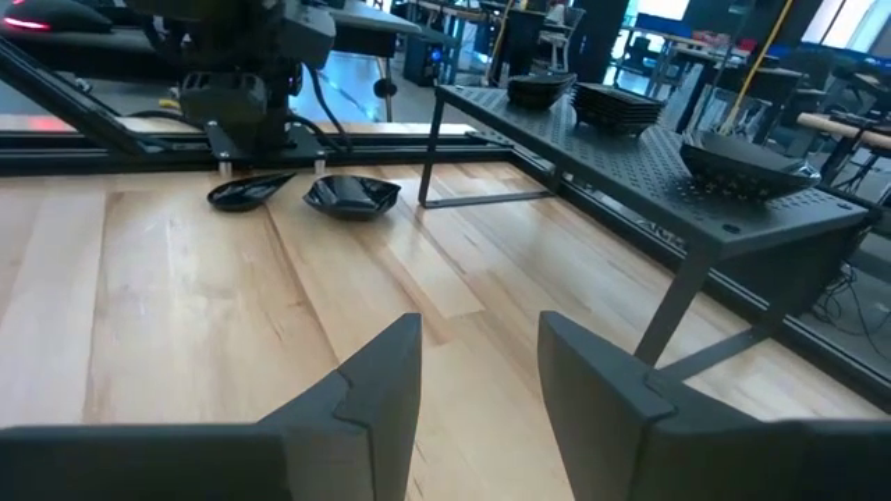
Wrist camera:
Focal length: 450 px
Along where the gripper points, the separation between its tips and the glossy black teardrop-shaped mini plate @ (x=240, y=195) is 13.7in.
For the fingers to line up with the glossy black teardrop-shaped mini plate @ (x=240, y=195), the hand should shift 8.4in left.
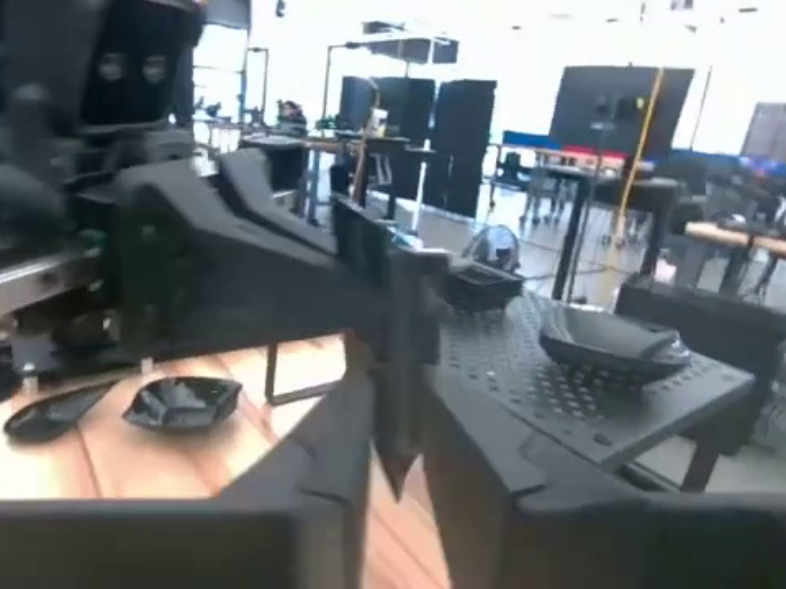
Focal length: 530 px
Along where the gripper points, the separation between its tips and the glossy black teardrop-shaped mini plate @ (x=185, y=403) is 11.9in.
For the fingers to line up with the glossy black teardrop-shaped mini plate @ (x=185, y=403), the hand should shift 5.9in left.
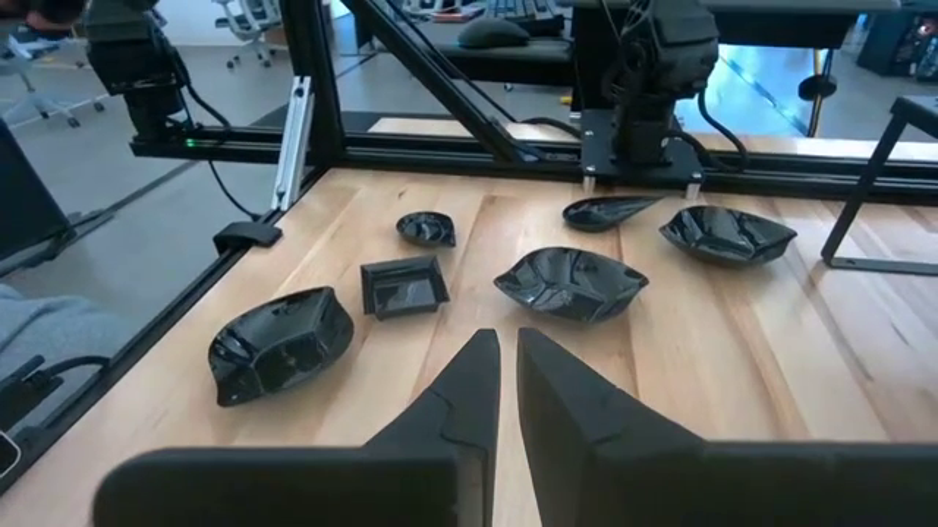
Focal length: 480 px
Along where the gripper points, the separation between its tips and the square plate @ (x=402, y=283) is 9.7in.
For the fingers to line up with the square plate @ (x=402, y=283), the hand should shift 2.3in left.
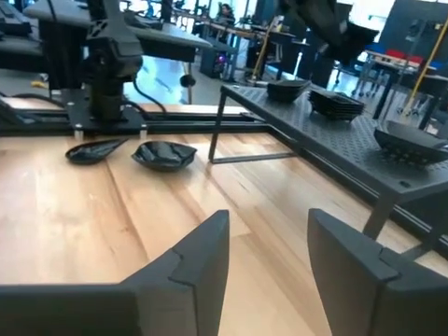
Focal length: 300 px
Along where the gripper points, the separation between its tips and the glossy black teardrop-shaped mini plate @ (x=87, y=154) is 13.1in.
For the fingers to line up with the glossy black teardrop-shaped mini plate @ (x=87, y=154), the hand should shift 9.6in left.
